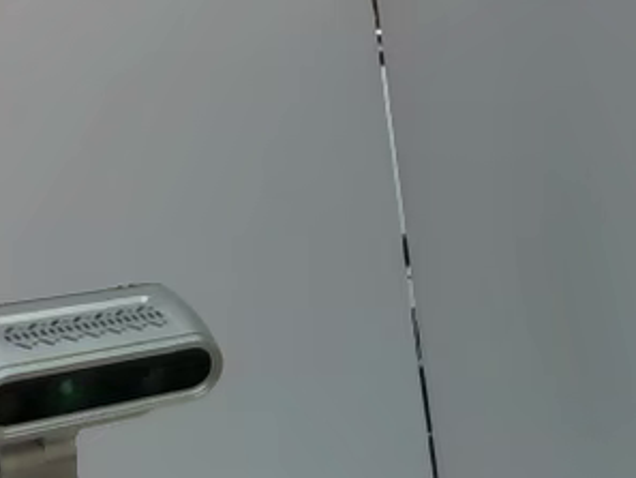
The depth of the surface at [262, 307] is 39.8 inches.
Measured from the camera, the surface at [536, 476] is 36.6 inches away.
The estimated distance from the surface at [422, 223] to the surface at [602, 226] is 8.9 inches.
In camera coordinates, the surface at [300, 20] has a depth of 40.9 inches.
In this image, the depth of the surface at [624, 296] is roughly 32.2 inches.
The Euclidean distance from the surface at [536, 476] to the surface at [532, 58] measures 11.8 inches.
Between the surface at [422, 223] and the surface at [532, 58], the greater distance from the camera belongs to the surface at [422, 223].
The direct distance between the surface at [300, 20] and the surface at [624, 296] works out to 14.4 inches.
